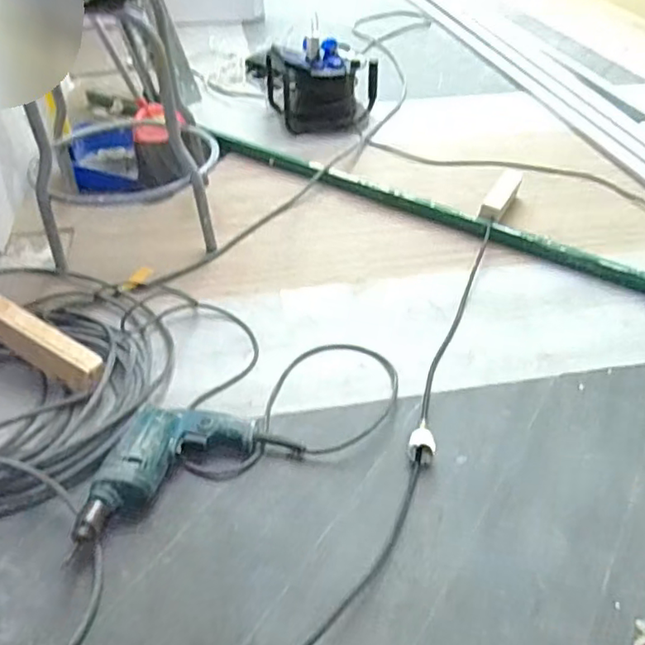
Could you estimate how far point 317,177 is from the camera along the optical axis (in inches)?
55.15

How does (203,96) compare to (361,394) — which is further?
(203,96)

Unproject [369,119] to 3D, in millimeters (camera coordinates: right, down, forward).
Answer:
(130, -566, 1691)

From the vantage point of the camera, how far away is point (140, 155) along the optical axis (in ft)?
4.511

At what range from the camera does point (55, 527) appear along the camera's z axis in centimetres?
74.8

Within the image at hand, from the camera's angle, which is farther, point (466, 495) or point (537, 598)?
point (466, 495)

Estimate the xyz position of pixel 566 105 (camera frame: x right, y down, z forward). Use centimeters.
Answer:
(70.1, -62.3, 174.0)

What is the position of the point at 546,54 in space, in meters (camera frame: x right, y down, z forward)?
(0.789, -0.944, 2.139)

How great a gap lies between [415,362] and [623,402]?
0.316 m

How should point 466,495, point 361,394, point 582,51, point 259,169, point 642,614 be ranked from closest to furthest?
point 642,614 < point 466,495 < point 361,394 < point 259,169 < point 582,51

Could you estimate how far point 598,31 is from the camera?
7.077ft

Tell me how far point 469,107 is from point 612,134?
0.418 m

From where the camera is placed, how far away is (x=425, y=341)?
1011mm

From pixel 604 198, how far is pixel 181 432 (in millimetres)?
1090

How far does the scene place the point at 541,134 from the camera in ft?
5.363

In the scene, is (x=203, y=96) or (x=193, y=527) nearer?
(x=193, y=527)

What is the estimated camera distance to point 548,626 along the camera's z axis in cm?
66.6

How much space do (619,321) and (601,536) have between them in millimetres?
439

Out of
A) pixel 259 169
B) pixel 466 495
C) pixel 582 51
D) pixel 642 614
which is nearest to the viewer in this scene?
pixel 642 614

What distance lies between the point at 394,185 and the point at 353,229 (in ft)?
0.579

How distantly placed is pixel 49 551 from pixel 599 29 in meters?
2.347

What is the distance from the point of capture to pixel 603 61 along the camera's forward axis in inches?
80.12

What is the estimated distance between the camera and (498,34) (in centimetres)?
230.6
